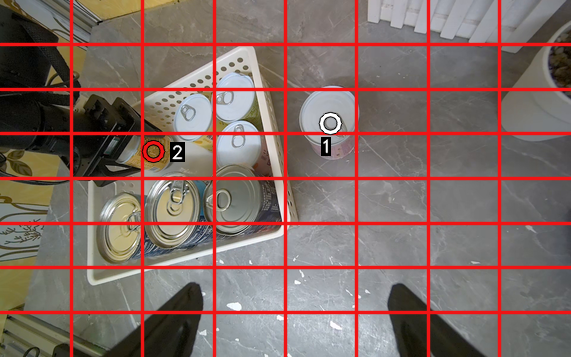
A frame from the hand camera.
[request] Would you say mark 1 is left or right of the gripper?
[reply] right
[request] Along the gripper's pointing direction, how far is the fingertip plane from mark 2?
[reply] roughly 27.2 cm
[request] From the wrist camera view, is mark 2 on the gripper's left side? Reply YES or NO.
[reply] YES
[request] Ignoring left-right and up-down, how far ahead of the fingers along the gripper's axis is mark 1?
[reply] roughly 19.4 cm
